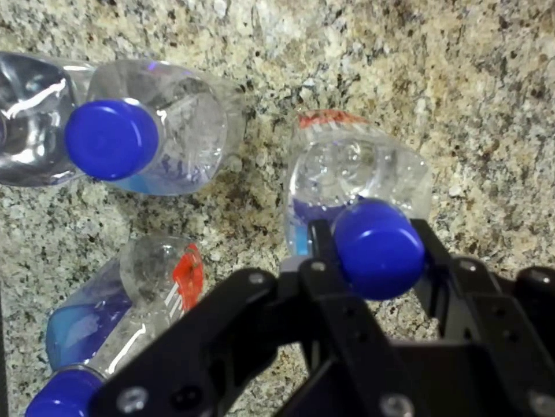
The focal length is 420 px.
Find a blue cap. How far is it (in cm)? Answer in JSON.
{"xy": [110, 126], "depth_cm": 15.3}
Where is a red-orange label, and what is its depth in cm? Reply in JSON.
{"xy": [188, 271], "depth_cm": 30.7}
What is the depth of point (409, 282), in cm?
14.1
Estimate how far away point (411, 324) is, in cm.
37.7
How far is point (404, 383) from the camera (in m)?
0.074
